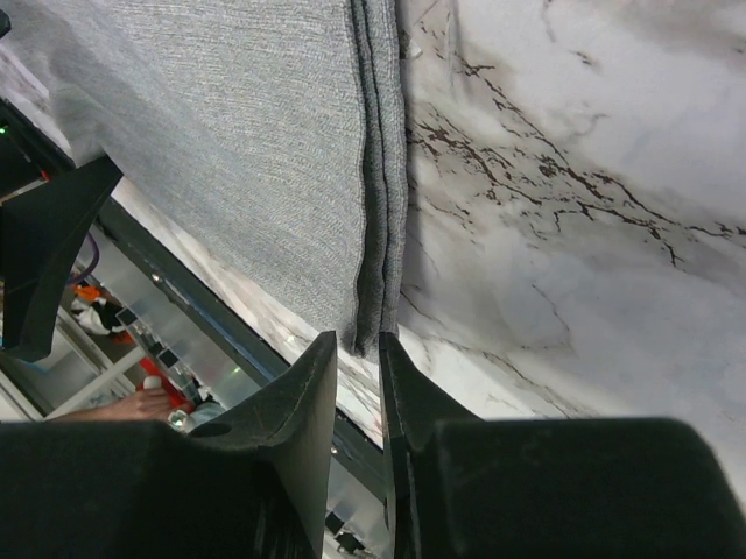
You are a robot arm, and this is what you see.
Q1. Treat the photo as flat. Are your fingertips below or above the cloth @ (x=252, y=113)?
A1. Below.

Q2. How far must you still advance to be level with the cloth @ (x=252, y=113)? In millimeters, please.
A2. 49 millimetres.

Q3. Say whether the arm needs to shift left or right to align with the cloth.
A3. Left.

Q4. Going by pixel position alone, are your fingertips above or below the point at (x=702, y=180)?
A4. Below.

